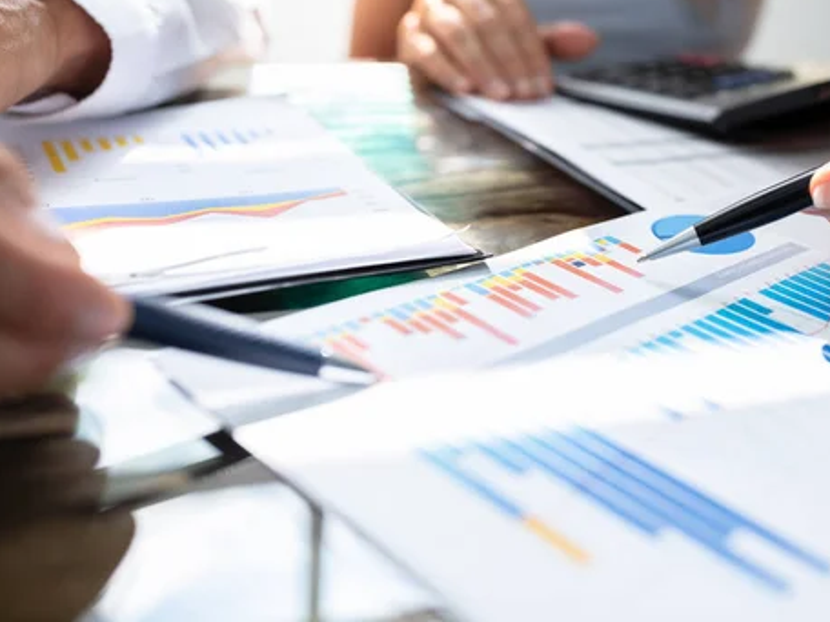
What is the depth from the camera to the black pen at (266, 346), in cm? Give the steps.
Edge pixels: (128, 326), (374, 375)
Real span across the line of sight: about 7.0 cm
Span in the image = sqrt((374 - 128)^2 + (375 - 326)^2) = 251 px
Focal length: about 860 px
Depth = focal length * real span / span in the image = 860 * 7.0 / 251 = 24.0 cm
